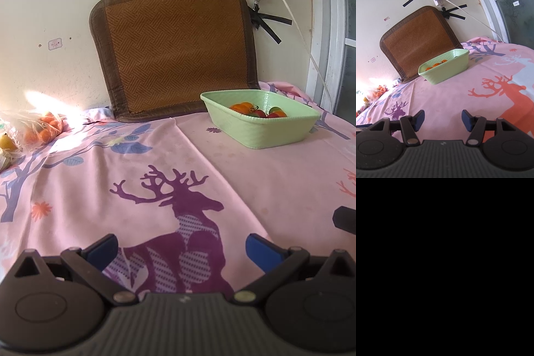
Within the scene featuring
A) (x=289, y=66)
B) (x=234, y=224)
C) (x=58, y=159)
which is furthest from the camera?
(x=289, y=66)

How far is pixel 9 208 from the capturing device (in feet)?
0.681

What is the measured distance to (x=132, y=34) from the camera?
1.207ft

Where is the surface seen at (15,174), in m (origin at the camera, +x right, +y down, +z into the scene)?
(-0.292, -0.011, 0.281)

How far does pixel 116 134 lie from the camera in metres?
0.360

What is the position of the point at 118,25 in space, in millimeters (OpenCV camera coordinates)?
(-134, -337, 343)

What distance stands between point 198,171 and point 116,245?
5.62 inches

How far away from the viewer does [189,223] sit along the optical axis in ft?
0.598

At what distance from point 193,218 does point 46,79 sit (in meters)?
0.468

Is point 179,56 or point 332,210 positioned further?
point 179,56

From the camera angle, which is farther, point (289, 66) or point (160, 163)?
point (289, 66)

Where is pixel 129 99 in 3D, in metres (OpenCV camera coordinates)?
(-0.118, -0.190, 0.458)

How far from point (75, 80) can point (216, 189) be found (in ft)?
1.378

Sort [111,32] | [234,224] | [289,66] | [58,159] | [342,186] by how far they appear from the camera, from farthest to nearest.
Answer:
[289,66] → [111,32] → [58,159] → [342,186] → [234,224]

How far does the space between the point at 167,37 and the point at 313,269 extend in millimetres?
493

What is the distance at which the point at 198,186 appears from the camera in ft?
0.733

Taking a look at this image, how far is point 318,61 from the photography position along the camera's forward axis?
477mm

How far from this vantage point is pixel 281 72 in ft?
1.722

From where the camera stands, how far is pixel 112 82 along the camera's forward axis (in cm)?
42.7

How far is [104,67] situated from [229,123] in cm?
32.0

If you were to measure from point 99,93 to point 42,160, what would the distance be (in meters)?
0.227

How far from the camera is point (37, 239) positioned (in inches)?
6.63
